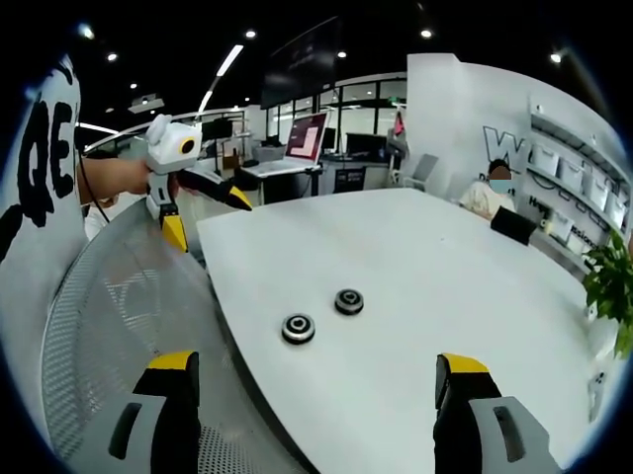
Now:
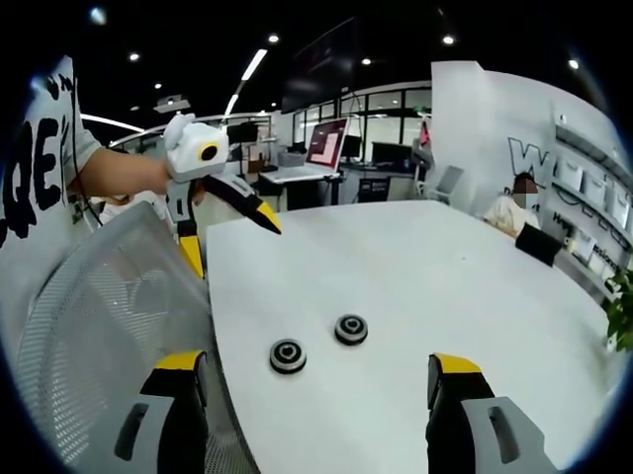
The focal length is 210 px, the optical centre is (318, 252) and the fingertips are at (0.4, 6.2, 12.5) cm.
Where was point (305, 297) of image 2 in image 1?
[302, 277]
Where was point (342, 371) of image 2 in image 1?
[347, 338]
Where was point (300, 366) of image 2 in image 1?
[310, 336]
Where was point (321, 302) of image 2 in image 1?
[318, 281]
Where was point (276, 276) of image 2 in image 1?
[272, 261]
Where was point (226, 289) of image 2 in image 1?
[226, 274]
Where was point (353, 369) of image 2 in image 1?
[356, 335]
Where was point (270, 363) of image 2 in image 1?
[282, 335]
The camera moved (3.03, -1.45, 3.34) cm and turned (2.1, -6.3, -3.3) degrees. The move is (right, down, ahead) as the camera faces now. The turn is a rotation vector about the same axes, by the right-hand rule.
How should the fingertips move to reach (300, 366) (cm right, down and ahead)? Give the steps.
Match in image 1: (310, 336)
Lens distortion: noticeable, but triangulation still works here
Without the rotation = (310, 336) rotated by (-2.1, 6.3, 3.3) degrees = (328, 345)
Disparity in x = 328 - 300 = 28 px
Pixels from centre = 328 - 318 = 10 px
Depth = (focal length × move right - pixels from centre × move ahead) / disparity = (210 × 3.03 - 10 × 3.34) / 28 = (636.3 - 33.4) / 28 = 602.9 / 28 = 21.5 cm
Right of the camera ≈ -2.0 cm
Down from the camera ≈ 13.1 cm
Offset = (right, down, depth) - fingertips = (-2.0, 13.1, 21.5) - (0.4, 6.2, 12.5) = (-2.4, 6.9, 9.0) cm
Would closing now pinch that exact spot? no
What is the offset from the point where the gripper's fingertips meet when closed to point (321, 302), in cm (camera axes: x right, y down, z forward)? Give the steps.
Match in image 1: (318, 281)
Lens distortion: small
Without the rotation = (318, 281) rotated by (-2.1, 6.3, 3.3) degrees = (339, 290)
Disparity in x = 339 - 321 = 18 px
Pixels from centre = 339 - 318 = 21 px
Depth = (focal length × move right - pixels from centre × move ahead) / disparity = (210 × 3.03 - 21 × 3.34) / 18 = (636.3 - 70.14) / 18 = 566.16 / 18 = 31.5 cm
Right of the camera ≈ 0.6 cm
Down from the camera ≈ 7.7 cm
Offset = (right, down, depth) - fingertips = (0.6, 7.7, 31.5) - (0.4, 6.2, 12.5) = (0.2, 1.5, 19.0) cm
Would closing now pinch that exact spot? no
